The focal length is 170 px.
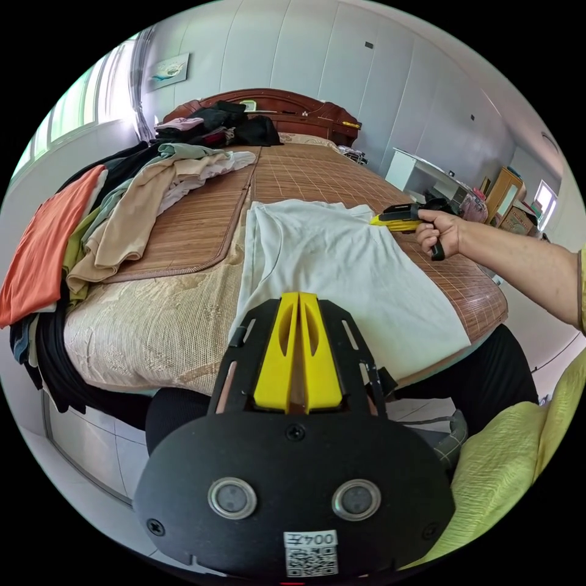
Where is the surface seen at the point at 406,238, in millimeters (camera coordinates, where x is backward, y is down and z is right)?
(-487, -199, 374)

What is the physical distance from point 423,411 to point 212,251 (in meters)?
1.328

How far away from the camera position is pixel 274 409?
0.060 meters

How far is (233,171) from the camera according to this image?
2.216 ft

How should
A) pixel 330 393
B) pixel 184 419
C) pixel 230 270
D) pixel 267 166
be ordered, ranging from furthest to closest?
pixel 267 166 > pixel 230 270 > pixel 184 419 > pixel 330 393

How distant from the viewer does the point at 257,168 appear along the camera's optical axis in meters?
0.726

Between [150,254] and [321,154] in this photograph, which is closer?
[150,254]

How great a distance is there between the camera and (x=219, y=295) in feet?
0.753

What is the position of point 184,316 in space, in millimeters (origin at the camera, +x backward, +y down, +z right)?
(-192, 22, -139)

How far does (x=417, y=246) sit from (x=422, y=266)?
121 mm

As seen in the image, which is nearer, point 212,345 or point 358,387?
point 358,387

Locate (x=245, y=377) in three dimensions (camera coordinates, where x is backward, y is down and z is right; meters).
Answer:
(-0.068, 0.034, -0.021)

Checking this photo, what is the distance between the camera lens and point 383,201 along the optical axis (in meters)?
0.679

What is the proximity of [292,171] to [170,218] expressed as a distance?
0.655m

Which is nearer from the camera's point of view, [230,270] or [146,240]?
[230,270]

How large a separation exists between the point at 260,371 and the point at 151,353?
0.607 feet

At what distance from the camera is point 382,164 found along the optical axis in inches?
86.84

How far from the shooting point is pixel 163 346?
0.167 meters

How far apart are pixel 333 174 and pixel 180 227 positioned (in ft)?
2.861

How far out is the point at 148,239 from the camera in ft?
1.094

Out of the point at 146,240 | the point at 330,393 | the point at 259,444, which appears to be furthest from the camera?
the point at 146,240

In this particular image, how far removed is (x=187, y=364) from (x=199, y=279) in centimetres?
14.0

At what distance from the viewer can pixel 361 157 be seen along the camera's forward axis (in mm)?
1813
